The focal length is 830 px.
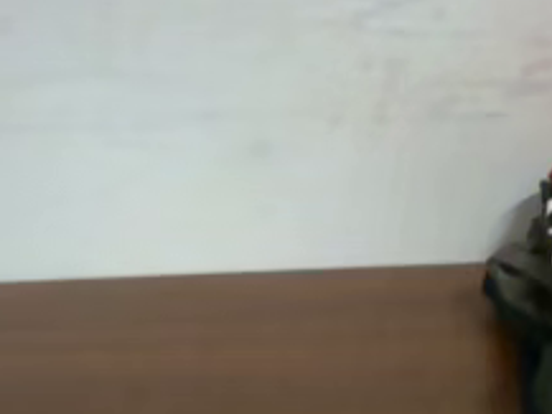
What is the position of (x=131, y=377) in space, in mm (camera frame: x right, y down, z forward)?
(-91, 108, 516)

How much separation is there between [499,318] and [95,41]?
33.9cm

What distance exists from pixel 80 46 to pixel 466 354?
1.124 feet

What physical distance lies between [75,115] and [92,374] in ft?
0.660

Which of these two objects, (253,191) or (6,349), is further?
(253,191)

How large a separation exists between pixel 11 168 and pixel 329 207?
244 mm

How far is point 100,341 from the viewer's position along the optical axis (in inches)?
22.25

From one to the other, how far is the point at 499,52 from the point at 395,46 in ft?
0.234

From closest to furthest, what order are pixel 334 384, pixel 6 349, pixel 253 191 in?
pixel 334 384
pixel 6 349
pixel 253 191

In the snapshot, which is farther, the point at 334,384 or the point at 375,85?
the point at 375,85

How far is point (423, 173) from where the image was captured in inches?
23.92

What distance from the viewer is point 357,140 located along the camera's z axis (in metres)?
0.605

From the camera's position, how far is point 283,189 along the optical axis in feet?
2.051

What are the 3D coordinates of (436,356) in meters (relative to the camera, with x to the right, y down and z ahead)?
(0.100, 0.094, 0.504)

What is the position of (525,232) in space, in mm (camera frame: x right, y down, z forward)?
(188, 20, 616)

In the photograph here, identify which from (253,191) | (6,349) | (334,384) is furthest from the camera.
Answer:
(253,191)

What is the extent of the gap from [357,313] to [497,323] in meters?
0.095

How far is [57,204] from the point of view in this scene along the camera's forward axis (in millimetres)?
651

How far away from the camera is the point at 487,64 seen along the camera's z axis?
22.62 inches

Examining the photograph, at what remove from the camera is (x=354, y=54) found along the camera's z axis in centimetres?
58.3

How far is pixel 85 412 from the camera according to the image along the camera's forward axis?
1.585ft

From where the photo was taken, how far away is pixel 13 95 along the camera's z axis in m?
0.622

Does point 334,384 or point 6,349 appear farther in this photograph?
point 6,349
